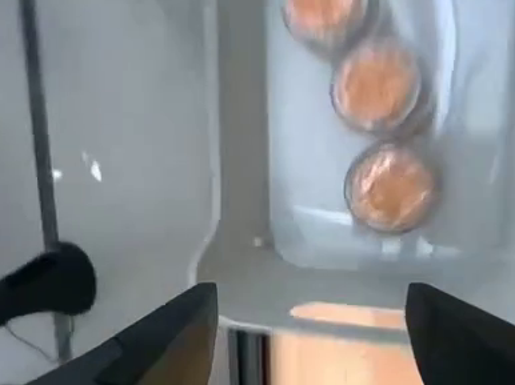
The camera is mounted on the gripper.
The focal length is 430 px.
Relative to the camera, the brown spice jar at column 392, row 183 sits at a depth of seven inches.
